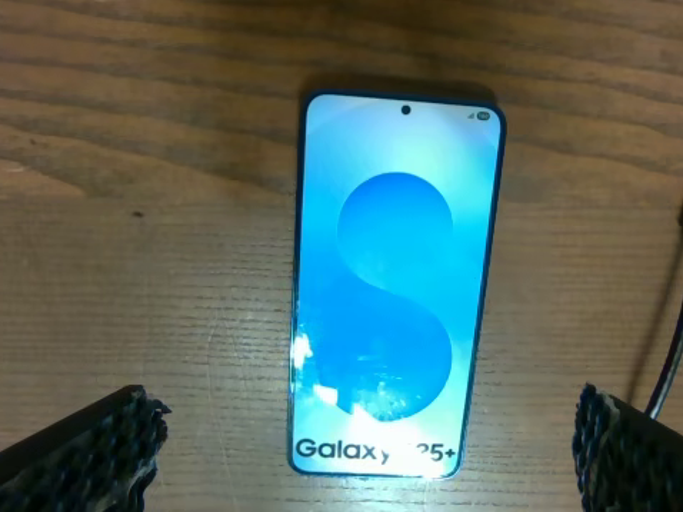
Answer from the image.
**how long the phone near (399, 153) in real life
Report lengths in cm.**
approximately 15.4cm

